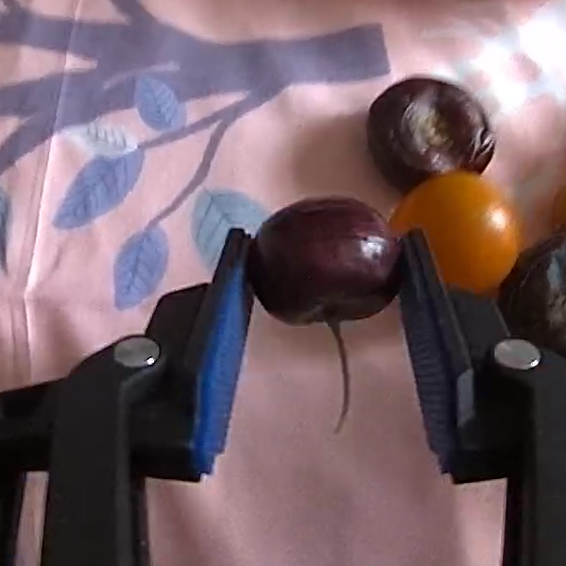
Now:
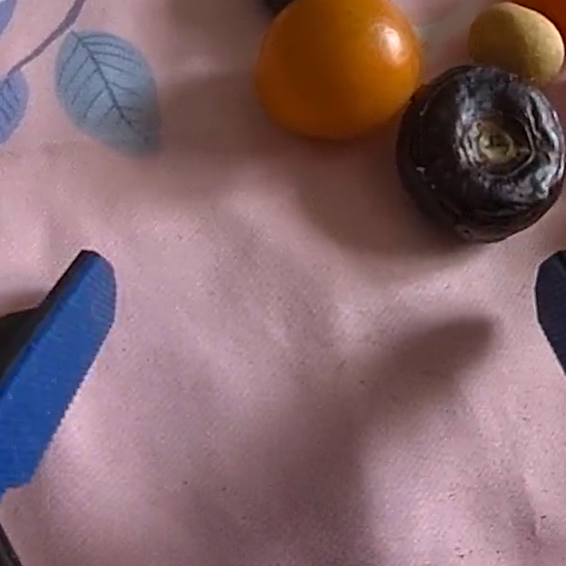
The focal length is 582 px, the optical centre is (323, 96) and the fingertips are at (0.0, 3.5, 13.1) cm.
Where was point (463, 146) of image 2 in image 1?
[552, 312]
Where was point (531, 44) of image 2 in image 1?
out of view
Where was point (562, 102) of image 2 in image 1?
out of view
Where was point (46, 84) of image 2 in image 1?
[185, 240]
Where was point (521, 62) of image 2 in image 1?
out of view
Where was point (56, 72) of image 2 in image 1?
[193, 228]
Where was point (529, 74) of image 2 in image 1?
out of view
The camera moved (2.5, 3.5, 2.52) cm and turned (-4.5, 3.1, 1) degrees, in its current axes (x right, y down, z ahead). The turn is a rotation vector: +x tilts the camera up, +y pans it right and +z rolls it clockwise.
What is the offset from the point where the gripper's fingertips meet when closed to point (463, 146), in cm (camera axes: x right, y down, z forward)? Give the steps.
Match in image 1: (552, 312)
Lens distortion: too large to triangulate
Depth by eye ~ 12.4 cm
Right of the camera = (x - centre x) * depth / focal length = (463 - 323) * 12.4 / 582 = 3.0 cm
Down from the camera = (y - centre y) * depth / focal length = (146 - 96) * 12.4 / 582 = 1.1 cm
Offset = (right, down, depth) - fingertips = (3.0, 1.1, 12.4) - (0.0, 3.5, 13.1) = (3.0, -2.4, -0.7) cm
If I closed now, would that point be between the fingertips? no
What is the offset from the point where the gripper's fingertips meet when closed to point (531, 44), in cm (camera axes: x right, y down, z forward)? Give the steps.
Match in image 1: out of view, so can't triangulate
Depth by eye ~ 13.9 cm
Right of the camera ~ 5.2 cm
Down from the camera ~ -1.3 cm
Offset = (right, down, depth) - fingertips = (5.2, -1.3, 13.9) - (0.0, 3.5, 13.1) = (5.2, -4.8, 0.8) cm
If I closed now, would that point be between the fingertips? no
